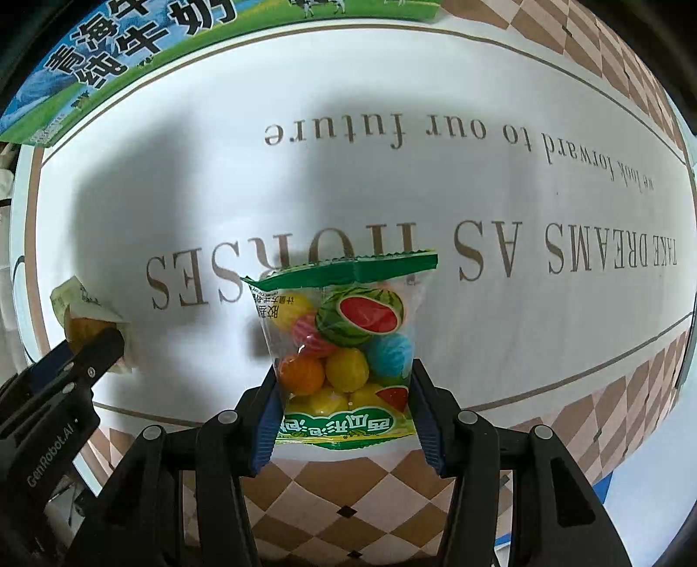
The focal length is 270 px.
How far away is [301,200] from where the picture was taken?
10.6 centimetres

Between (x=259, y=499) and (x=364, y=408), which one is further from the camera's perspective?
(x=259, y=499)

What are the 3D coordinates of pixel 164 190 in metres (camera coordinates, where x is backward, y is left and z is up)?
(-0.104, 0.090, 0.053)

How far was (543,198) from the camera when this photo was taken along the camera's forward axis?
0.340 feet

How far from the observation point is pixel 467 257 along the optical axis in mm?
110

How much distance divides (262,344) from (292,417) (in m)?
0.039

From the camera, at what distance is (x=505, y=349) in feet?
0.386

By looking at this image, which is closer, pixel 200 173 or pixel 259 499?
pixel 200 173

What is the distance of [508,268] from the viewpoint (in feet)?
0.362

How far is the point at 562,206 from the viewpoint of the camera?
104 millimetres

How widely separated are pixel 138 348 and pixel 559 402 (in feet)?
0.866

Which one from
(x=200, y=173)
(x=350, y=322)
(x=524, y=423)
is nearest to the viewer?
(x=350, y=322)

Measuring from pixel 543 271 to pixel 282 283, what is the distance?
0.124 m

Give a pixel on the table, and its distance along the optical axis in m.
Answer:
(218,167), 0.103 m

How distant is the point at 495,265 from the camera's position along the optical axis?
0.110 meters

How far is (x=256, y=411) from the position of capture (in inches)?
3.02

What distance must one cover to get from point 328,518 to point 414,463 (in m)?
0.082

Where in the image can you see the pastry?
(82, 327)

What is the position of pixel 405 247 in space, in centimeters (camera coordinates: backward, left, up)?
(-11.0, -2.5, 2.0)
